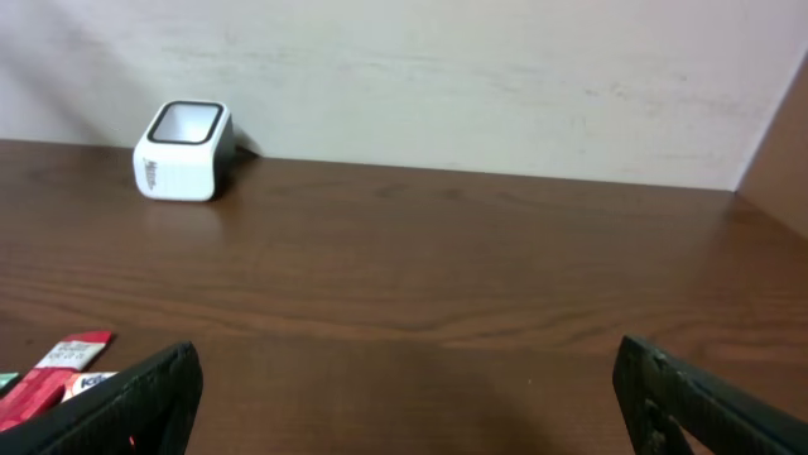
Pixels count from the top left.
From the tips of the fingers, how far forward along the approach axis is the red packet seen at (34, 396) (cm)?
11 cm
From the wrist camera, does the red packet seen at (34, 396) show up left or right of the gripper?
left
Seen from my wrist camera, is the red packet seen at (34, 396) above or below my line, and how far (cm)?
down by 13 cm
